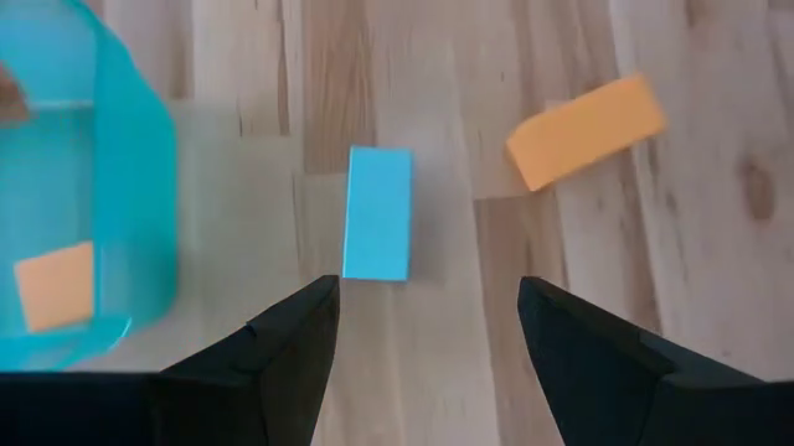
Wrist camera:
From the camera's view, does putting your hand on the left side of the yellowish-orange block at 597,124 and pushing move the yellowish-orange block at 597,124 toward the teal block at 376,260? no
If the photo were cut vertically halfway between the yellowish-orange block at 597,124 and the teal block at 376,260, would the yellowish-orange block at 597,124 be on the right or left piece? right
